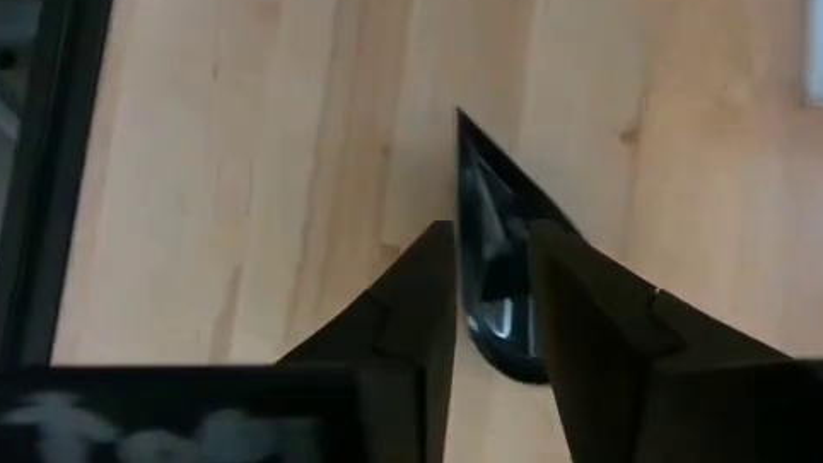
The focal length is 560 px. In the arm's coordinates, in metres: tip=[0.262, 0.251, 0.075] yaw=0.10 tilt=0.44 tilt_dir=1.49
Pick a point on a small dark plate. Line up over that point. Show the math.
Small dark plate: pixel (494, 253)
Going straight down, the gripper lands at: (467, 228)
Offset right in the picture ≈ 0.009 m
Offset up in the picture ≈ -0.008 m
Picture right, in the arm's axes = (cos(yaw), sin(yaw)) = (cos(0.10), sin(0.10)) = (0.995, 0.100)
Picture up, in the arm's axes = (-sin(yaw), cos(yaw)) = (-0.100, 0.995)
Move = offset right × picture right + offset up × picture up = 0.009 × (0.995, 0.100) + (-0.008) × (-0.100, 0.995) = (0.010, -0.007) m
Goal = tip + move = (0.262, 0.251) + (0.010, -0.007) = (0.272, 0.244) m
Length of the move = √(0.010² + (-0.007)²) = 0.012 m
Lined up before the move (within 0.02 m)? 0.012 < 0.02, so yes
